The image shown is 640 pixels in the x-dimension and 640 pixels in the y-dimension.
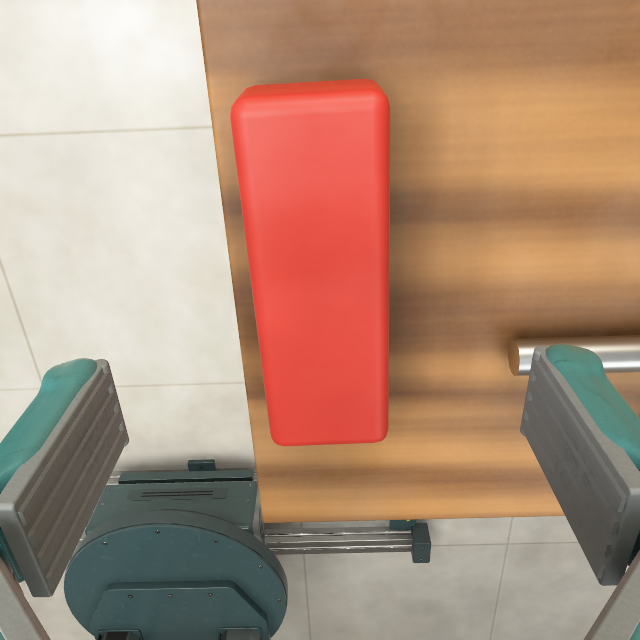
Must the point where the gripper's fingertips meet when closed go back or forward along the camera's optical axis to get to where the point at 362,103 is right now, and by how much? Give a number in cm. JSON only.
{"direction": "forward", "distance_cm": 3.4}

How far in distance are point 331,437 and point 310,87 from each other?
13.4 centimetres

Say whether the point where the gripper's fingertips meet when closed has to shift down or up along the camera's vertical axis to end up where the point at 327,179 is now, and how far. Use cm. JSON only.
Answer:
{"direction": "up", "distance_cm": 6.2}

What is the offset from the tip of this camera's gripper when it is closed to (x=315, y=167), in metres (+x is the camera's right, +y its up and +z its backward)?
(-0.002, 0.066, -0.043)

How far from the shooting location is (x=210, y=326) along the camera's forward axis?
108.1 centimetres

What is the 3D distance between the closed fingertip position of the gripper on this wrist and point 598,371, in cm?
6.1

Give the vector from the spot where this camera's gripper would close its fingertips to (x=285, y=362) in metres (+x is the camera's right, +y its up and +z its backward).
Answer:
(-0.013, 0.001, -0.080)

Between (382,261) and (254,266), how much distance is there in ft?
0.146

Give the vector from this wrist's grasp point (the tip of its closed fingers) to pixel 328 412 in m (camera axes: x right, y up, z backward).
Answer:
(0.003, -0.020, -0.091)

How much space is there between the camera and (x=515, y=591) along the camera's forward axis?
146.7 centimetres

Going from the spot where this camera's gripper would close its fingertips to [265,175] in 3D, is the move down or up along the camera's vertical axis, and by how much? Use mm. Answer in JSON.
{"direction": "up", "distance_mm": 63}

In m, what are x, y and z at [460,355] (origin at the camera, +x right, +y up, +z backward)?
(0.063, -0.016, -0.255)

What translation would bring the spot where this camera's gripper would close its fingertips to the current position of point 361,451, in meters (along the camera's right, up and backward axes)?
(0.020, -0.048, -0.148)

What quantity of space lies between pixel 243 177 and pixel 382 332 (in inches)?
2.94

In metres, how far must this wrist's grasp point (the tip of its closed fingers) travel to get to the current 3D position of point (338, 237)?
0.071

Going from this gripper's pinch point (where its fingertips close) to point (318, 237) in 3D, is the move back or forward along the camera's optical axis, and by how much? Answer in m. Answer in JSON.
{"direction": "forward", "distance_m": 0.055}

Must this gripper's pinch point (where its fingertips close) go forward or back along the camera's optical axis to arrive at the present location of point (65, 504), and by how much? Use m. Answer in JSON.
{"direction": "back", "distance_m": 0.026}

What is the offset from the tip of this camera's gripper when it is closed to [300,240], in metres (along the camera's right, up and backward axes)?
(-0.007, 0.044, -0.055)

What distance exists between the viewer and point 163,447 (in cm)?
123.1

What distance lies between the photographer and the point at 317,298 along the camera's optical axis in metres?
0.201
